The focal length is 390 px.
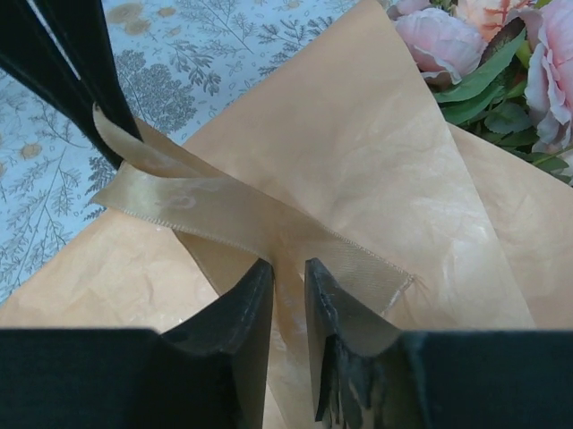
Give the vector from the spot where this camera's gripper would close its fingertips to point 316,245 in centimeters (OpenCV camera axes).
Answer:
(1.4, -0.5, 4.4)

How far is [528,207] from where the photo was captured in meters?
0.184

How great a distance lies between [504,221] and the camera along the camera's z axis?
186mm

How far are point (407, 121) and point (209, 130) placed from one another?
0.375ft

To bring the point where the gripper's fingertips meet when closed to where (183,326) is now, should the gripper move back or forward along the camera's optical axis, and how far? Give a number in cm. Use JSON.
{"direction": "back", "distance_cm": 6.7}

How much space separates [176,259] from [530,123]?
0.711ft

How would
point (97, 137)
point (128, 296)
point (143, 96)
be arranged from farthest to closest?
point (143, 96)
point (128, 296)
point (97, 137)

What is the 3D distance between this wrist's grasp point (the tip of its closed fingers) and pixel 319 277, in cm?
3.3

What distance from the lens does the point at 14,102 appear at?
39.0cm

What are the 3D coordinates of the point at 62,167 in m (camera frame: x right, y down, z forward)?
(-0.192, -0.040, 0.331)

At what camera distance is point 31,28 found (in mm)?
94

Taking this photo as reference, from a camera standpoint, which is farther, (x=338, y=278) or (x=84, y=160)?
(x=84, y=160)

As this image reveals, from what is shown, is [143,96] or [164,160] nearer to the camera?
[164,160]

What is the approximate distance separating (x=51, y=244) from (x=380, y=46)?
10.45 inches

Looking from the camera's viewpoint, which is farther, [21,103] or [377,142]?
[21,103]

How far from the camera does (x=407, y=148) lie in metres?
0.186

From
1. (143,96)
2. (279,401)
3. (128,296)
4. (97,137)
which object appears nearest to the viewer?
(97,137)

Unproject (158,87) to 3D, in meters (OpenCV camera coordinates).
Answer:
(-0.124, -0.122, 0.373)

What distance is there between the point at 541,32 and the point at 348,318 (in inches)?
7.02

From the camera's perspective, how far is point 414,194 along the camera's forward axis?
0.602 ft

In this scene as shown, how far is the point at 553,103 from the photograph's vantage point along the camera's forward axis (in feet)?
0.596

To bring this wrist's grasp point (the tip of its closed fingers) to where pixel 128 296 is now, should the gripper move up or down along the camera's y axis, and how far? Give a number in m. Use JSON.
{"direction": "down", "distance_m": 0.024}

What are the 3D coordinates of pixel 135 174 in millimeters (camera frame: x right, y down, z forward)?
(-47, -12, 120)

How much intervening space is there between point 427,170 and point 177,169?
115mm

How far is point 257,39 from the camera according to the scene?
1.285 ft

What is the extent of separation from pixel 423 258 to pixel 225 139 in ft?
0.409

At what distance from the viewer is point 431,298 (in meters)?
0.176
